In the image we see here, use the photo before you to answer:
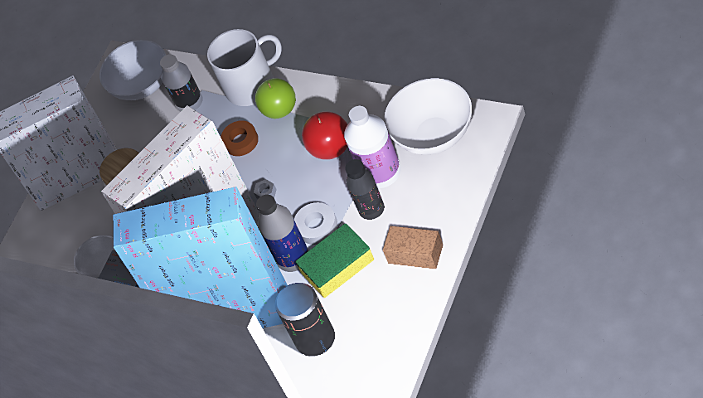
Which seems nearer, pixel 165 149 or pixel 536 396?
pixel 165 149

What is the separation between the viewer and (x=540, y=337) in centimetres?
348.9

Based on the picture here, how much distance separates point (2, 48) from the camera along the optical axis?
14.258ft

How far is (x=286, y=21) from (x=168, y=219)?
5.839ft

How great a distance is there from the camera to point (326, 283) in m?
2.65

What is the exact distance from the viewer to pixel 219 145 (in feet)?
8.47

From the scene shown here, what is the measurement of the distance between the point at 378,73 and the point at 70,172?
1.27m

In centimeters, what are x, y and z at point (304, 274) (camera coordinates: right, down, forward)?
(-7.5, 12.1, 268.0)

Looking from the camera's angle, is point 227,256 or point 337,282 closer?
point 227,256

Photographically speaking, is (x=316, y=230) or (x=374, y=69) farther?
(x=374, y=69)

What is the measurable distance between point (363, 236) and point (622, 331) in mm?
932

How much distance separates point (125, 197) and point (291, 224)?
0.28 m

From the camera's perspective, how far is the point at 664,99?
12.317 ft

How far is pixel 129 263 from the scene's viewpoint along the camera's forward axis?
2482 millimetres

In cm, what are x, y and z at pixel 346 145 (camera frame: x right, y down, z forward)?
(-0.8, -8.9, 279.4)

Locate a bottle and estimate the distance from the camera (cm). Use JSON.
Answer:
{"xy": [364, 190], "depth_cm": 267.0}

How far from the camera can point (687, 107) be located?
3726mm

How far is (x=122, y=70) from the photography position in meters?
3.04
